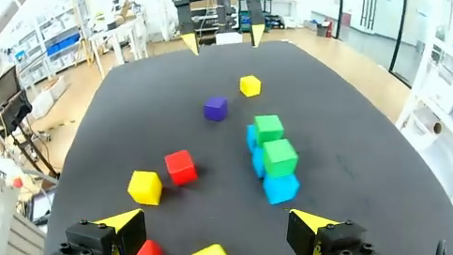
If a portrait-mode effect kept the foreground crisp and blurred the background, which of the small yellow cube near (x=249, y=83) or the green cube near (x=280, y=158) would end up sharper? the green cube
With pixel x growing to the right, is the x of the small yellow cube near (x=249, y=83) minus the x of the small red cube near (x=178, y=163) negative or positive? positive
Would sliding the green cube near (x=280, y=158) rightward in the image start closing the horizontal gap to the small red cube near (x=178, y=163)? no
